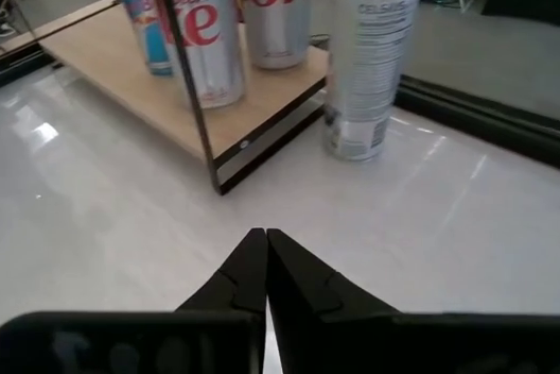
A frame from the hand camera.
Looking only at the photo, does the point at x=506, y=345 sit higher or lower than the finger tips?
lower
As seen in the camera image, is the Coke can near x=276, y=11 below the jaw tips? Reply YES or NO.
NO
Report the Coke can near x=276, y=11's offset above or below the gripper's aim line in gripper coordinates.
up: 3.8 in
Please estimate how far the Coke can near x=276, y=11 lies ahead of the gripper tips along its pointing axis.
10.5 in
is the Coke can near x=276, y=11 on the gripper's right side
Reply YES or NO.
YES
